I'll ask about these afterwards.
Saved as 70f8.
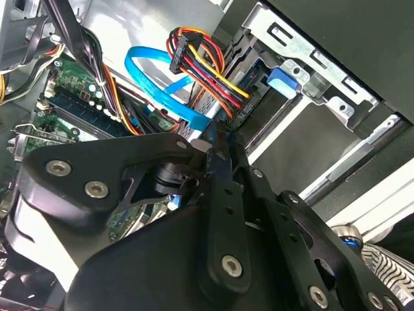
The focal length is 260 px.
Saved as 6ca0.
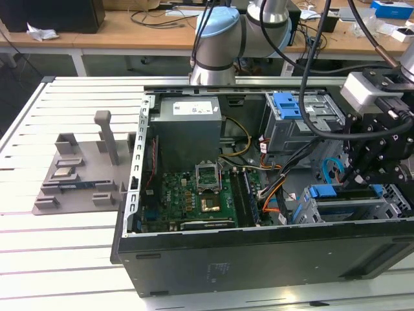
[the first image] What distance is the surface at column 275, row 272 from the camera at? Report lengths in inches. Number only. 3.0
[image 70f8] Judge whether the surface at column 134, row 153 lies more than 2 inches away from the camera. Yes.
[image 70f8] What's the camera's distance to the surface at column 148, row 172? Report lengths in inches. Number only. 4.1
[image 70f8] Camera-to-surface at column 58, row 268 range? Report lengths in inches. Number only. 2.6
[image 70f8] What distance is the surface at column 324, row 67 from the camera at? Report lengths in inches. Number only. 4.9
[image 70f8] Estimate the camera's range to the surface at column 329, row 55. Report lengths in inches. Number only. 4.7
